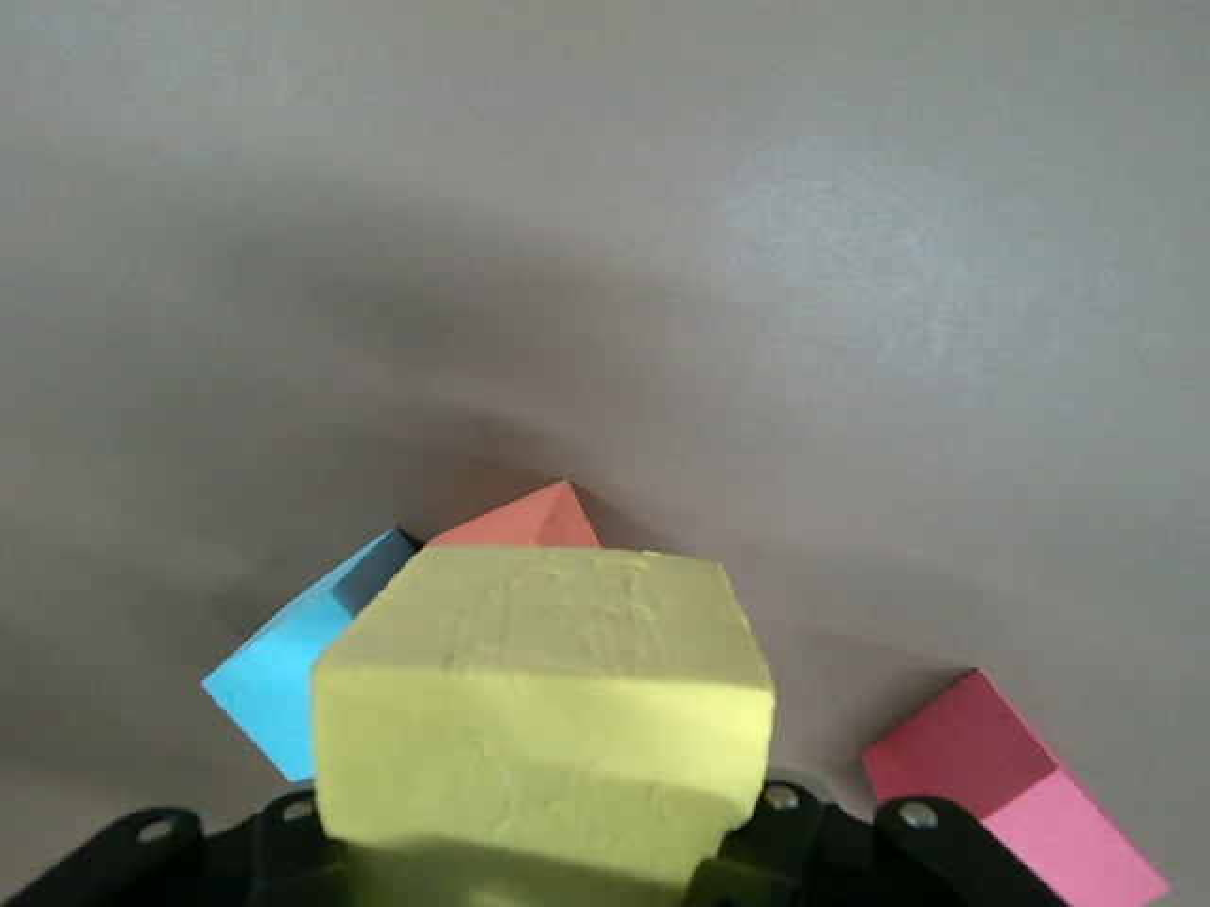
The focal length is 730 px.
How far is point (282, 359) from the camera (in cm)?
27.0
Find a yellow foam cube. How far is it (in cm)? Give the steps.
Pixel: (543, 718)
Endpoints: (314, 726), (770, 726)
Span in pixels = 770 − 314 = 456 px
Physical span ≈ 6.2 cm
Depth = focal length × physical span ÷ span in pixels = 730 × 6.2 ÷ 456 = 9.9 cm
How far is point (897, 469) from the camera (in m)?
0.262
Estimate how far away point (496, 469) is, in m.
0.274
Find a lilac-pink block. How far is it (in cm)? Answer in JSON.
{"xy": [968, 751], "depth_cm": 25.6}
